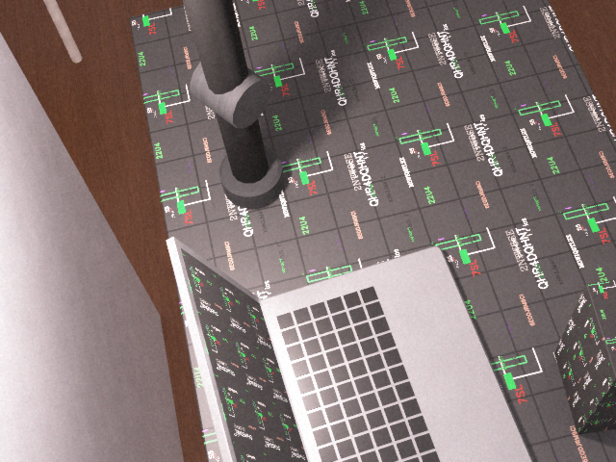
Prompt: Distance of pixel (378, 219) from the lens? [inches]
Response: The distance between the lens and pixel (378, 219) is 40.5 inches.

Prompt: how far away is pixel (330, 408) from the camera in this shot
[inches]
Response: Seen from the camera, pixel (330, 408) lies at a depth of 35.9 inches.

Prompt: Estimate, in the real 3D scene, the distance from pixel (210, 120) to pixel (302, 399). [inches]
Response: Measured point to point, pixel (210, 120) and pixel (302, 399) are 15.2 inches apart.

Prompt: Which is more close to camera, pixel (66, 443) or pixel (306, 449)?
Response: Between pixel (66, 443) and pixel (306, 449), the lens is nearest to pixel (306, 449).

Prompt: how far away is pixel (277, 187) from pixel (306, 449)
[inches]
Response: As the crow flies, pixel (306, 449) to pixel (277, 187) is 12.1 inches.

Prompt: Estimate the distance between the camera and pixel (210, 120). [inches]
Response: From the viewpoint of this photo, pixel (210, 120) is 43.8 inches away.

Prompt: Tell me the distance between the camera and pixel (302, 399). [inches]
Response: In camera coordinates, pixel (302, 399) has a depth of 36.2 inches.

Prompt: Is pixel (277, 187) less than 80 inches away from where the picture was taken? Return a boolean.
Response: True

